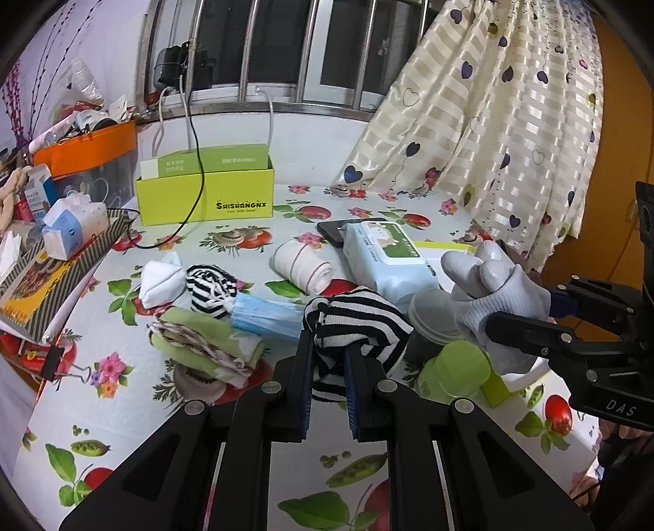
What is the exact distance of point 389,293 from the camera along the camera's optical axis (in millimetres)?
266

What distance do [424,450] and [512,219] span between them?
972mm

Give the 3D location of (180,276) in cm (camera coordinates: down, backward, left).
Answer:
(0.2, -25.2, 16.4)

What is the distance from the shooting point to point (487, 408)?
0.659 feet

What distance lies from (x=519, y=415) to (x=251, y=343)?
1.004 feet

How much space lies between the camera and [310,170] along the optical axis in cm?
60.4

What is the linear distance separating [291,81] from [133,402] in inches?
30.41

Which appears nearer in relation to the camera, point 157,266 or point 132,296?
point 157,266

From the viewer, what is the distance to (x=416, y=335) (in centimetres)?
22.6

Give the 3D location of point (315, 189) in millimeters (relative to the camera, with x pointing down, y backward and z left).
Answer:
(-219, -622, 24)

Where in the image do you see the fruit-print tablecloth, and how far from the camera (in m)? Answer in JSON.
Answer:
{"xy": [293, 469], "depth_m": 0.150}

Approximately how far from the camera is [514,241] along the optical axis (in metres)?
0.76

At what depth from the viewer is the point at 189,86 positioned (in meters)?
0.42

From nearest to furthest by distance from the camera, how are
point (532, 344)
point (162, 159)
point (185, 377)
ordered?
point (532, 344) < point (185, 377) < point (162, 159)

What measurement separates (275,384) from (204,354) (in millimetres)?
142

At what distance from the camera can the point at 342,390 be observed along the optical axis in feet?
0.37

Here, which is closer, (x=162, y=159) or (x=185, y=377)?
(x=185, y=377)

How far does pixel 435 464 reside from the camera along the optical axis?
0.04m

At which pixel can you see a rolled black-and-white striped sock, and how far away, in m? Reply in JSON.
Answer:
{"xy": [359, 323], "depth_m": 0.115}
